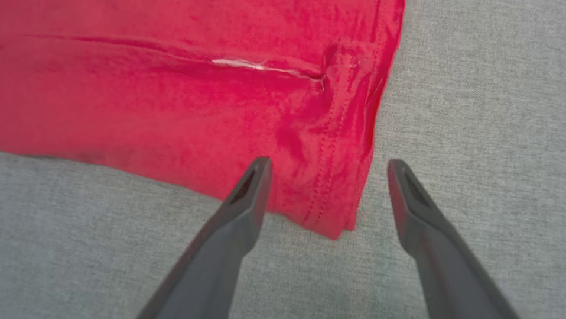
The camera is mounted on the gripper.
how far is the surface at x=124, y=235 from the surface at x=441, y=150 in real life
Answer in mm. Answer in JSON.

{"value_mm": 166}

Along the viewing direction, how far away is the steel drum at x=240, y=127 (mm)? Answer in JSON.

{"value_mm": null}

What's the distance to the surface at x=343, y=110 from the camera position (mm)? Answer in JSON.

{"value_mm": 134}

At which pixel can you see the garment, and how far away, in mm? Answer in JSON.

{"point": [176, 45], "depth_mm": 169}

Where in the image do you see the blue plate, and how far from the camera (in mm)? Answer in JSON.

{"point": null, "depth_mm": null}

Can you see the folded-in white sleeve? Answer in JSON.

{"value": false}

